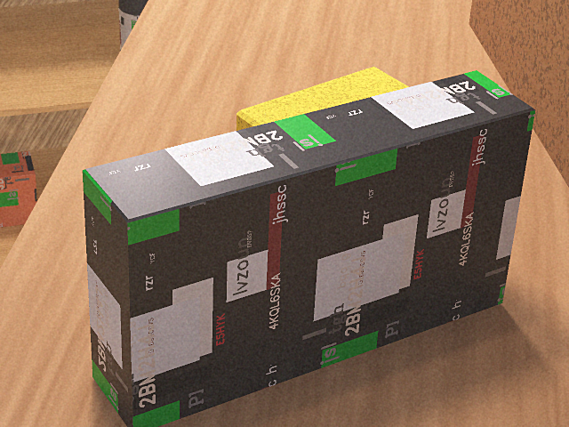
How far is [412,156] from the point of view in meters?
0.467

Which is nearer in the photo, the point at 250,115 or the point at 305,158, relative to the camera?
the point at 305,158

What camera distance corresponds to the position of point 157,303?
437 mm

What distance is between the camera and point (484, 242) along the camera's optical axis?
51.3 cm

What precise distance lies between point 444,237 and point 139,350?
0.427ft

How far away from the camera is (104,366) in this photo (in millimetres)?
473

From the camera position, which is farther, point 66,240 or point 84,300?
point 66,240

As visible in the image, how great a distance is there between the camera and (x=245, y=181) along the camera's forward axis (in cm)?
43.6

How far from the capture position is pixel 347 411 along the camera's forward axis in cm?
48.0

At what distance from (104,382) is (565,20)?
28.9cm

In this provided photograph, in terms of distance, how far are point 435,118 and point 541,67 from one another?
7.56 inches

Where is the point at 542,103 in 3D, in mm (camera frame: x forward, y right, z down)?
(652, 131, -56)

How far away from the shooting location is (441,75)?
71.5 centimetres

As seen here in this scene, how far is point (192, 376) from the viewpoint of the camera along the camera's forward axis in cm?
46.4

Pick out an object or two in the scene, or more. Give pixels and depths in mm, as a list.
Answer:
- box (299, 243): 458 mm

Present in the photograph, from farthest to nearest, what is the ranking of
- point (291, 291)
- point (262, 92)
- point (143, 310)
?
point (262, 92)
point (291, 291)
point (143, 310)

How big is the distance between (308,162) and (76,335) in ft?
0.423

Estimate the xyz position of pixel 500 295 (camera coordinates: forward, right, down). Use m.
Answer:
(0.536, 0.090, 0.034)
